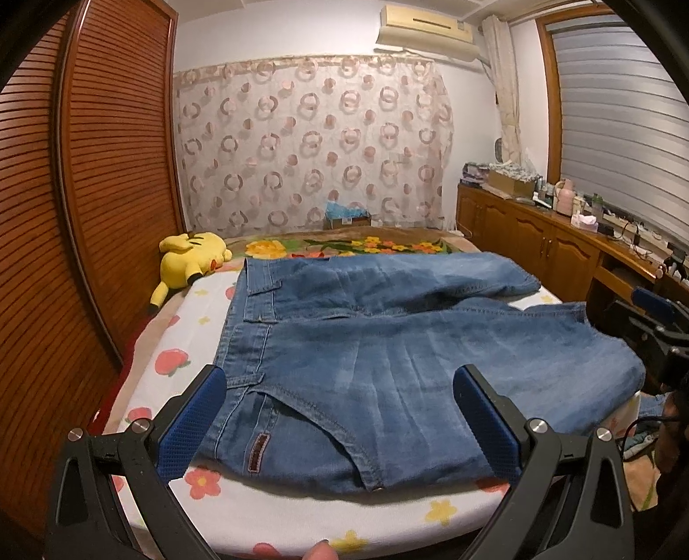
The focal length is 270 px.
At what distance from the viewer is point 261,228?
6.776 feet

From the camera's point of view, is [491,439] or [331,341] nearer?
[491,439]

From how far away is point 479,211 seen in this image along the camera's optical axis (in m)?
1.91

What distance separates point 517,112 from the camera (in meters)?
1.54

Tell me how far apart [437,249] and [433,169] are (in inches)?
39.43

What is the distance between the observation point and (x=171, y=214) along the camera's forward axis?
3.347ft

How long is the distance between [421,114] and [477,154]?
23.90 inches

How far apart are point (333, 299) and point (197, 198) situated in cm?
196.5

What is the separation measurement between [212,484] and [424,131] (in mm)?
2308

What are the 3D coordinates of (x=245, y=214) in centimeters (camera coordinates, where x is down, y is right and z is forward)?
(-51.7, -76.0, 198.9)

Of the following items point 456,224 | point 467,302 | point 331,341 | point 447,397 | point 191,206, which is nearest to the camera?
point 447,397

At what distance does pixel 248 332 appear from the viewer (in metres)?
0.30

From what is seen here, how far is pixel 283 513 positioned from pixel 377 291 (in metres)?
0.29

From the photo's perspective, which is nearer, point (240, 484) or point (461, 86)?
point (240, 484)

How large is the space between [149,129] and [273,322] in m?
1.03

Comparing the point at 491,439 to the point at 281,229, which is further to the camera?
the point at 281,229

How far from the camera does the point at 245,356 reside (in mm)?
268

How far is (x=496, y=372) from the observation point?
0.848 ft

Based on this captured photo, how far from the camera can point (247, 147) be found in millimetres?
1765

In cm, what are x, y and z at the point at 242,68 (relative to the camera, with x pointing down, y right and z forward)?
(-157.8, -73.5, 146.9)

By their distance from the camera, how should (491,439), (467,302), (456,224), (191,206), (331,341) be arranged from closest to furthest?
(491,439) < (331,341) < (467,302) < (191,206) < (456,224)

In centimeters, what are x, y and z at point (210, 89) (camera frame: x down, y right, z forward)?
(-143.0, -96.9, 148.3)

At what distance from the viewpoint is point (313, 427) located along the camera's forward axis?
0.20m
